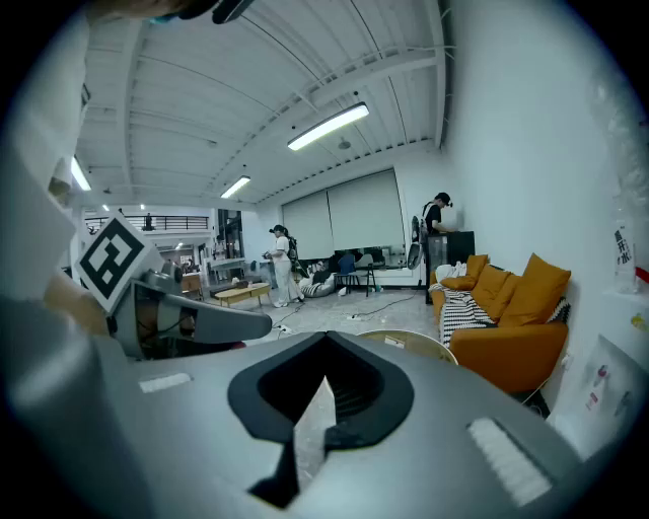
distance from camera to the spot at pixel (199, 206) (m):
3.4
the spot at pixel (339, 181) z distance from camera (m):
3.4
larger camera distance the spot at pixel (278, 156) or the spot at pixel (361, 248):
spot at pixel (361, 248)
